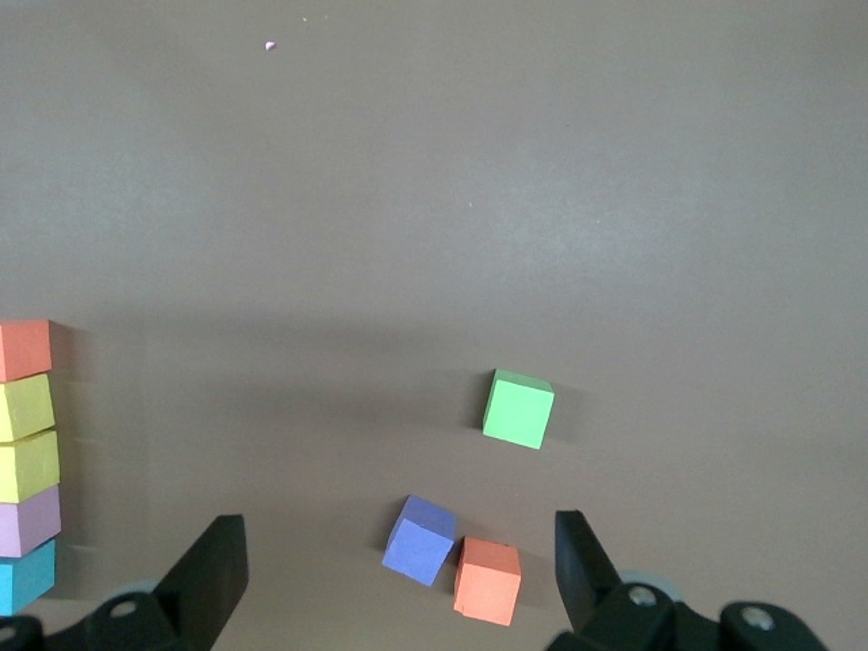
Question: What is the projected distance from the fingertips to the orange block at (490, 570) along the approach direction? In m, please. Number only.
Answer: 0.363

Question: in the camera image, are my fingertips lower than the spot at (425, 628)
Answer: no

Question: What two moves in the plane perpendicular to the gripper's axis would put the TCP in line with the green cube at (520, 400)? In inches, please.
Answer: 3.8 right, then 2.2 down

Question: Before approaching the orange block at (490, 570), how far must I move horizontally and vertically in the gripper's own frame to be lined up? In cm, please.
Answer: 7.0 right, then 24.1 down

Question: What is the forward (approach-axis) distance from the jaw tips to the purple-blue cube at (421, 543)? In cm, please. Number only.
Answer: 36.3

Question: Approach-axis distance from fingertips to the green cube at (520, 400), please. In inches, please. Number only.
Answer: 14.1

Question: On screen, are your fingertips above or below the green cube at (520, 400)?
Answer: below

